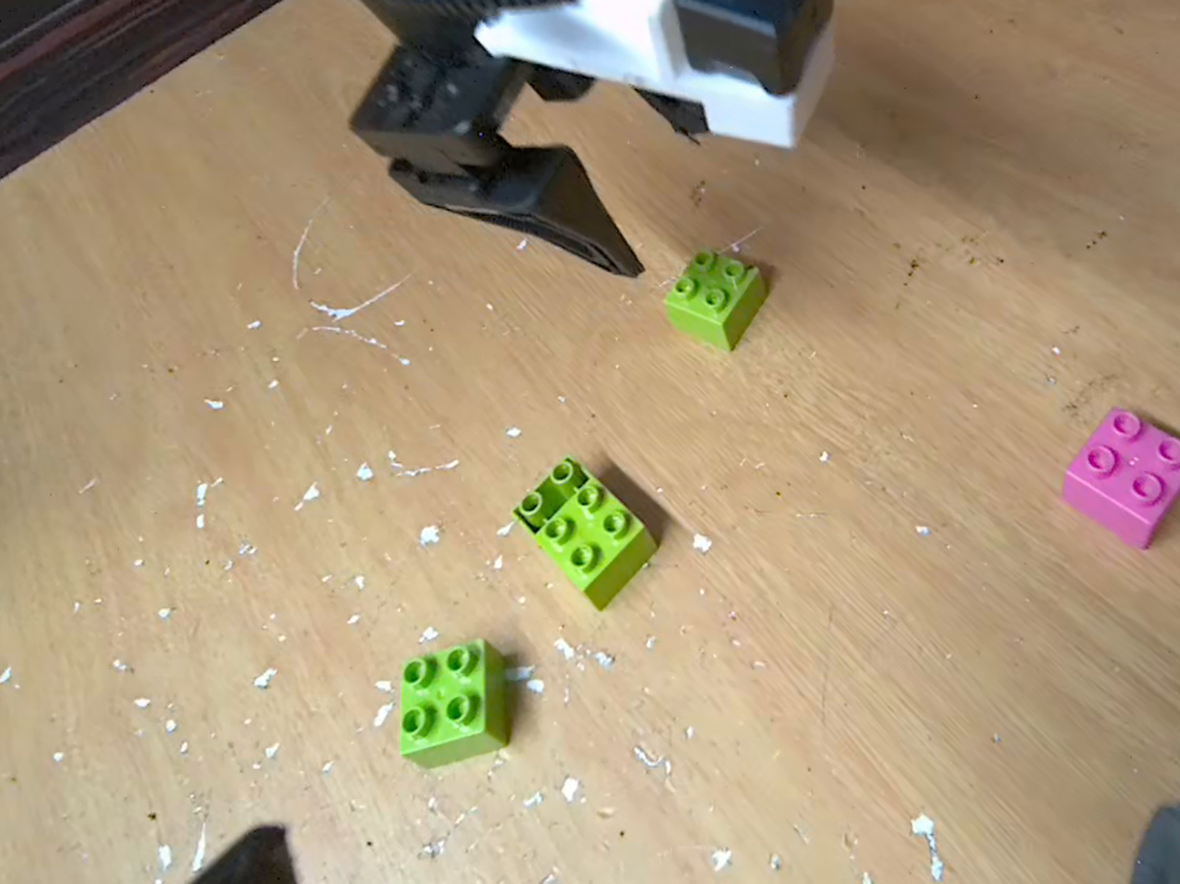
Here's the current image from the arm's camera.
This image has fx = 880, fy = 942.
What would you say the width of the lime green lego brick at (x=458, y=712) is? 3.6 cm.
